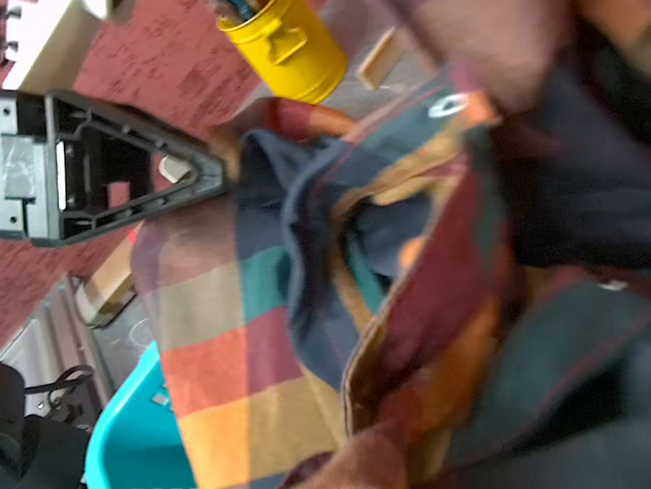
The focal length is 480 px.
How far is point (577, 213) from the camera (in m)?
0.198
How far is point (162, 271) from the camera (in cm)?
26.1
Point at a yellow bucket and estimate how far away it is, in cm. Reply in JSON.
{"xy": [283, 40], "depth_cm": 49.5}
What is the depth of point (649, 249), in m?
0.188
